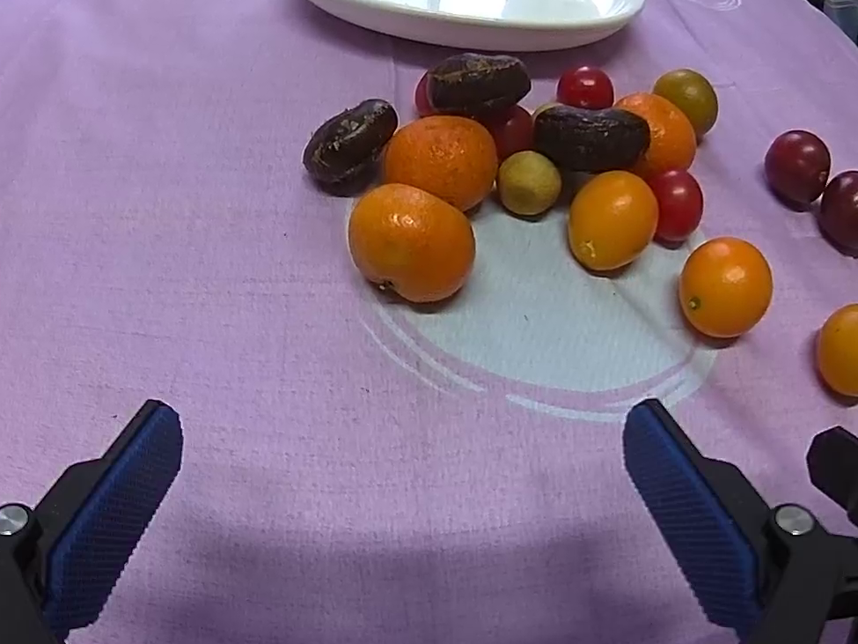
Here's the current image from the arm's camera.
- I want to know how far the fruit @ (411, 242) is from the camera. (Unit: millimetres)
- 167 mm
- I'm curious how wide the fruit @ (411, 242) is. (Unit: millimetres)
- 42 mm
